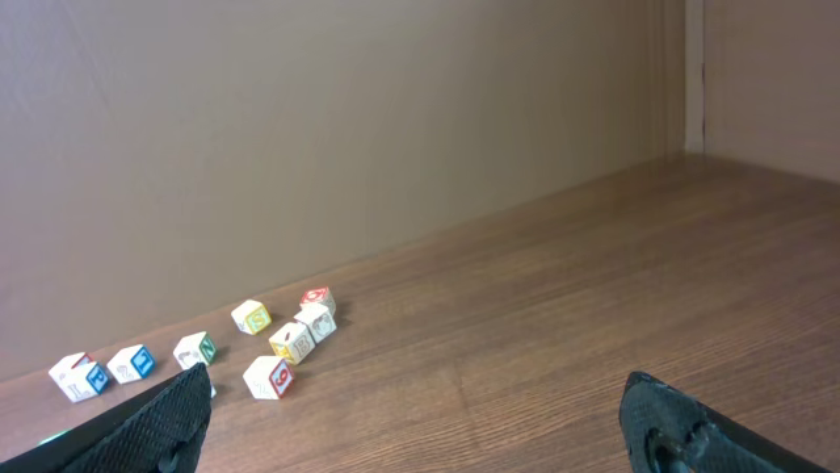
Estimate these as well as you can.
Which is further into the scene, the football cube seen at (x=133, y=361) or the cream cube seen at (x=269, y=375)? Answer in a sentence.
I think the football cube.
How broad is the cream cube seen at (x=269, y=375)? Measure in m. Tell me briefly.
Something like 0.046 m.
